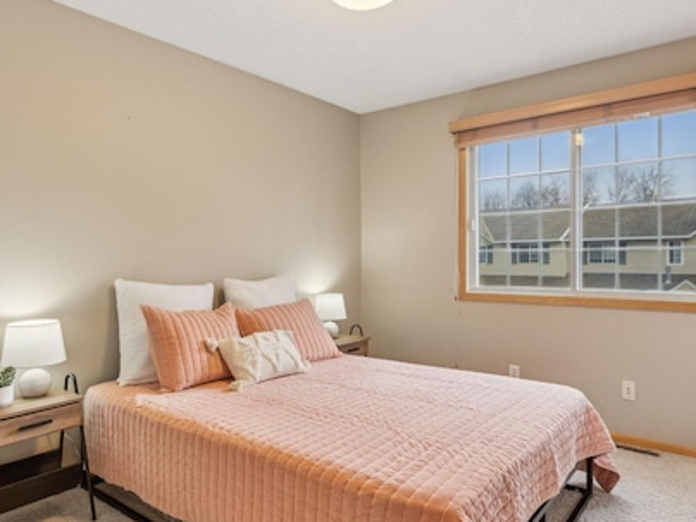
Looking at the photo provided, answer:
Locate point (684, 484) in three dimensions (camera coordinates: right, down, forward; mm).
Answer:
(1786, 1190, 2739)

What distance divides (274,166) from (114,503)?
244 centimetres

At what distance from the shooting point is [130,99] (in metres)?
2.93

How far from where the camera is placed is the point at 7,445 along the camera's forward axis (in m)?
2.32

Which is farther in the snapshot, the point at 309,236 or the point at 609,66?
the point at 309,236

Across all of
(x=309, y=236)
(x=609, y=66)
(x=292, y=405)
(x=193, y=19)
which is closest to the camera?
(x=292, y=405)

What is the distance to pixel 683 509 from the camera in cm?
248

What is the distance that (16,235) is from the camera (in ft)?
8.12

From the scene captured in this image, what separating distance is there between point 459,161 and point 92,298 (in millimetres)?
2844

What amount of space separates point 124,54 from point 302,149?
1.52 metres

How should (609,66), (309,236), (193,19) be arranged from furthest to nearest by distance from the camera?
(309,236) > (609,66) > (193,19)

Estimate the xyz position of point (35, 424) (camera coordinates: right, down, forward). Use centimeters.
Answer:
(-140, 73, 222)

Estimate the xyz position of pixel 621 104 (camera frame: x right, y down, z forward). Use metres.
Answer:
(1.76, -1.01, 3.31)

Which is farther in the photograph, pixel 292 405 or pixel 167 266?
pixel 167 266

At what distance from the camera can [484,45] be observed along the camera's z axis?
125 inches

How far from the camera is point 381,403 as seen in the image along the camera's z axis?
2.31m

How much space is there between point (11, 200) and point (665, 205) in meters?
3.79

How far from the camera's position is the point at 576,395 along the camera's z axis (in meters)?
2.47

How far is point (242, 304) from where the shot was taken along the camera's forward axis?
3.30m

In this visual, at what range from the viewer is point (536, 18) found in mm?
2811

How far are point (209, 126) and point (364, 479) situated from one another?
2.61 meters

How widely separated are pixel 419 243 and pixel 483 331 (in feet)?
2.94

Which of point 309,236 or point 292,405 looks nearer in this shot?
point 292,405
